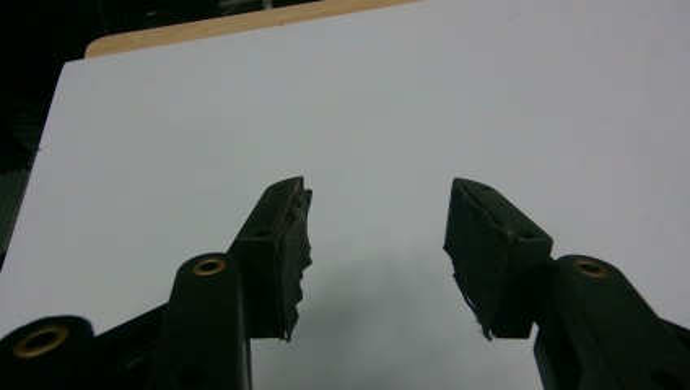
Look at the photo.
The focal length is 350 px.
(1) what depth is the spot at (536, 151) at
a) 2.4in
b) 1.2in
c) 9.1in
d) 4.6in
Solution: c
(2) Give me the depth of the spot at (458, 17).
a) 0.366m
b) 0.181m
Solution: a
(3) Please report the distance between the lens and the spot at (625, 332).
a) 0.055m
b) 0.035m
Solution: a
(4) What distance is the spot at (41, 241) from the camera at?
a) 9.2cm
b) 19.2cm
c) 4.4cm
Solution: b
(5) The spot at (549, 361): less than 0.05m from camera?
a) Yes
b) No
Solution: b
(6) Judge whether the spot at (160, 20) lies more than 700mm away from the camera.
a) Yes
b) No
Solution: a
